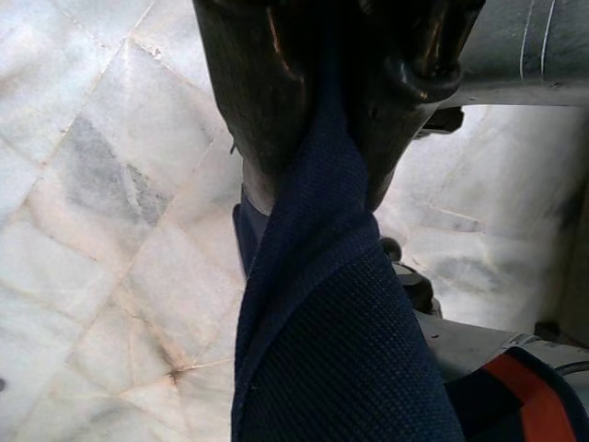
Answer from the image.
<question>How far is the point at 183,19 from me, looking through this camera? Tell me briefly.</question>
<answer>Maybe 68.4 centimeters.</answer>
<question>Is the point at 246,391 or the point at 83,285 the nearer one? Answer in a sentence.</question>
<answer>That's the point at 246,391.</answer>
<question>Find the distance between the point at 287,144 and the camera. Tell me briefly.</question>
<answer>Depth: 6.6 centimeters.</answer>
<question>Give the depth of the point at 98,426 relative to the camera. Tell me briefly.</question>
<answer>Somewhere near 83.3 centimeters.</answer>
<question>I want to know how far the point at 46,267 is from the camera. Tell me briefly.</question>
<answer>Around 74.4 centimeters.</answer>
